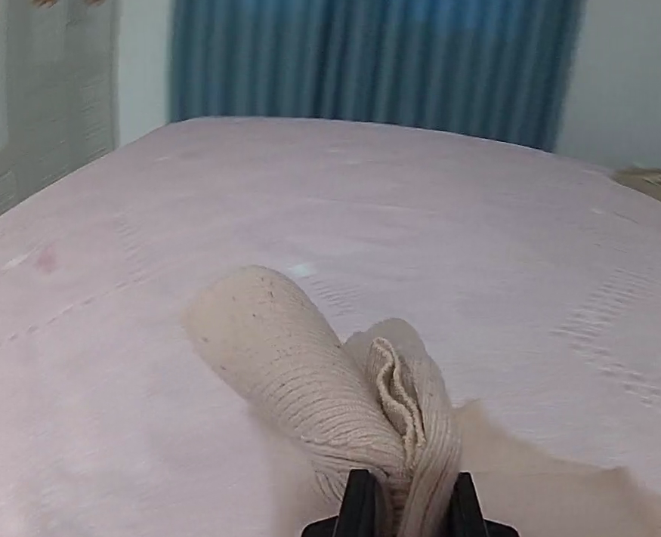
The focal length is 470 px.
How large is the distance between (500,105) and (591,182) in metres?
0.959

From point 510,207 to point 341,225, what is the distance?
36.6 cm

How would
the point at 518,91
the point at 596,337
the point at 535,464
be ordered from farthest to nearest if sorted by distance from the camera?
the point at 518,91, the point at 596,337, the point at 535,464

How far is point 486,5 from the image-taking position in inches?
71.47

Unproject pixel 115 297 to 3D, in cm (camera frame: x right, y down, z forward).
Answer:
(-25.2, 2.3, 50.5)

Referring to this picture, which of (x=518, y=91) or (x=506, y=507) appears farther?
(x=518, y=91)

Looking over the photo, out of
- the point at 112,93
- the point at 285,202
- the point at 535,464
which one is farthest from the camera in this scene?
the point at 112,93

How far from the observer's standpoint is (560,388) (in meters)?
0.380

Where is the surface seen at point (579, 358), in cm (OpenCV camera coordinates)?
(25.7, 8.7, 42.9)

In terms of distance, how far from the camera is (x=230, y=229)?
0.673 meters

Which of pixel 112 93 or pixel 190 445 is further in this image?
pixel 112 93

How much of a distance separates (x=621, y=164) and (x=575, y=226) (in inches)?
61.76

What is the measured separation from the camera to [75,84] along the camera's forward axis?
1921 millimetres

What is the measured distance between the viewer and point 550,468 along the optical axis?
0.291m

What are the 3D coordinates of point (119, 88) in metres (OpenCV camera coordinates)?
(-1.172, -1.028, 2.257)

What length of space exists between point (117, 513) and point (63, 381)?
16.8cm

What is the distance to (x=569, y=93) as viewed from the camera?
1897 millimetres

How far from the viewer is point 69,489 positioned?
273 millimetres

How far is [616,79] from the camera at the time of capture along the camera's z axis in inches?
71.40

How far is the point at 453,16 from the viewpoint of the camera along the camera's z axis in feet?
6.102

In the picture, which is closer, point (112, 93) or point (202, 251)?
point (202, 251)

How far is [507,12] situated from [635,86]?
27.99 inches

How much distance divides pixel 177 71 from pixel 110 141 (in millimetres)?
541
